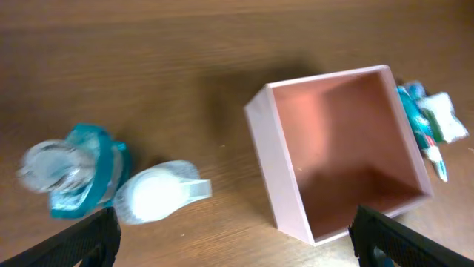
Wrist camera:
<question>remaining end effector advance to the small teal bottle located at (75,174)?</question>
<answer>About 0.057 meters.</answer>
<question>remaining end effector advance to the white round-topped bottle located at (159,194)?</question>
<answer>About 0.062 meters.</answer>
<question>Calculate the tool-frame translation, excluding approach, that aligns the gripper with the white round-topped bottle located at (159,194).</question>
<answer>0.054 meters left, then 0.040 meters down.</answer>
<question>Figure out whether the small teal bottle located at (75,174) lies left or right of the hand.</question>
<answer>Left.</answer>
